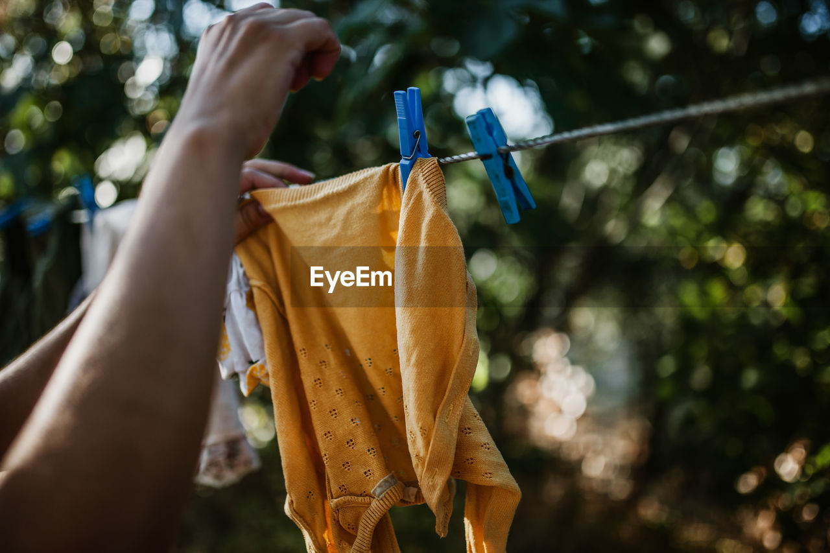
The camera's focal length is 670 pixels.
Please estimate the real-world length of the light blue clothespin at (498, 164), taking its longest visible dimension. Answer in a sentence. The true length of the light blue clothespin at (498, 164), not its pixel size, is 7.6cm.
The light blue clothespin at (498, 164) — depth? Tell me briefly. The depth at the light blue clothespin at (498, 164) is 43.2cm.
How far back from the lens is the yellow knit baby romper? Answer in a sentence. The camera is separated from the yellow knit baby romper by 49.3cm.
